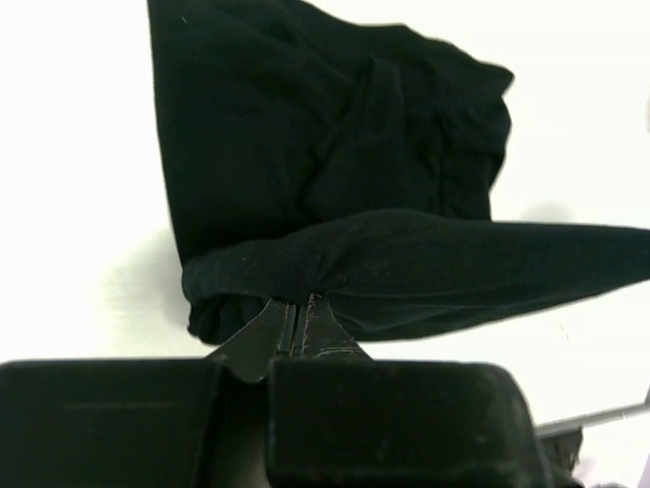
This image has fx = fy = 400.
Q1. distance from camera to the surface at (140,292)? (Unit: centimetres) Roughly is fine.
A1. 29 centimetres

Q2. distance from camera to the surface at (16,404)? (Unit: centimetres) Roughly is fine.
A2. 3 centimetres

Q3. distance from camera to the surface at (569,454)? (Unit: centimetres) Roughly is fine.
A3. 55 centimetres

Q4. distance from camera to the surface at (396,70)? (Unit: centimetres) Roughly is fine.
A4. 31 centimetres

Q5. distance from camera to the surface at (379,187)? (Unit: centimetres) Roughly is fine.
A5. 32 centimetres

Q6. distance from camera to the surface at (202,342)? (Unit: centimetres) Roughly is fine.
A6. 30 centimetres

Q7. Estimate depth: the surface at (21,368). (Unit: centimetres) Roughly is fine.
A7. 3 centimetres

